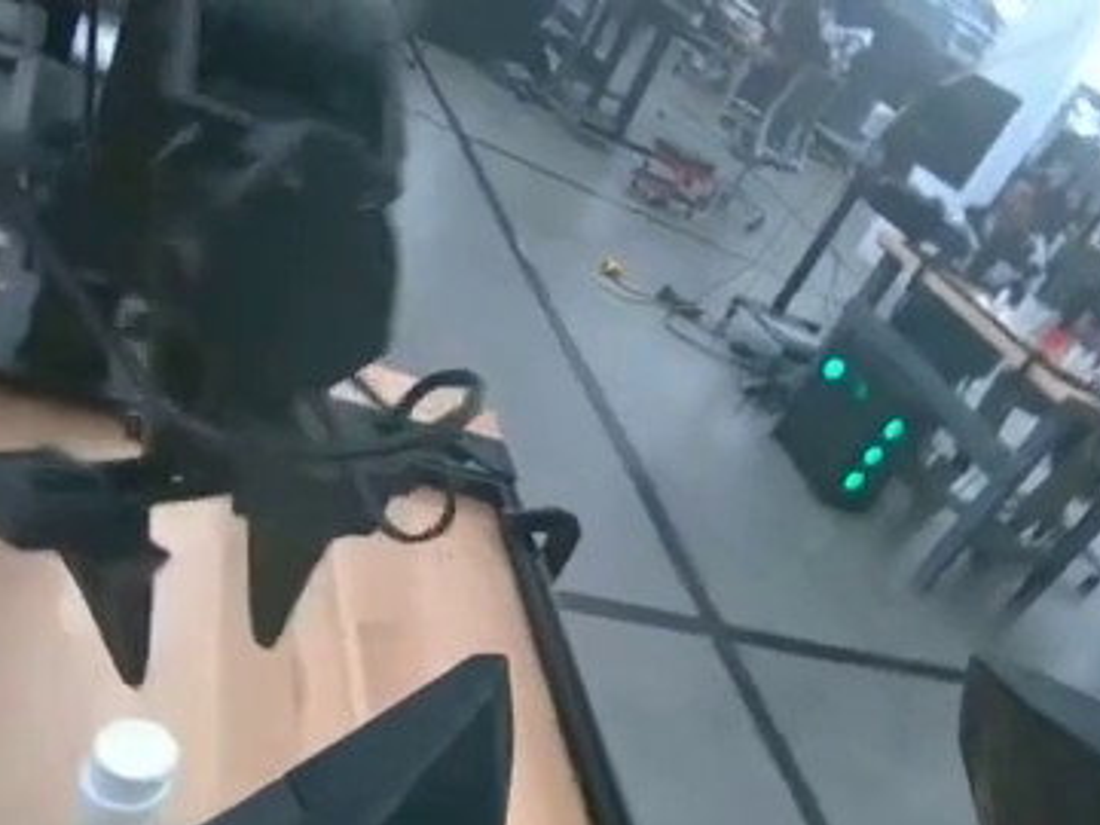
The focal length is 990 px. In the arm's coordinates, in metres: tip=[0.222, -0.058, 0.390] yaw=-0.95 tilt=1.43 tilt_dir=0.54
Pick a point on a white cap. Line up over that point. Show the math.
White cap: pixel (132, 750)
Spot straight below the gripper: below the picture
Error right in the picture: about -0.093 m
Error up in the picture: about 0.268 m
Picture right, in the arm's axes = (cos(yaw), sin(yaw)) = (cos(-0.95), sin(-0.95)) = (0.582, -0.813)
Picture up, in the arm's axes = (-sin(yaw), cos(yaw)) = (0.813, 0.582)
Move = error right * picture right + error up * picture up = -0.093 * (0.582, -0.813) + 0.268 * (0.813, 0.582) = (0.164, 0.232) m
Target = tip + move = (0.222, -0.058) + (0.164, 0.232) = (0.386, 0.174) m
Length of the move = sqrt(0.164^2 + 0.232^2) = 0.284 m
Already lined up (within 0.02 m)? 0.284 >= 0.02, so no
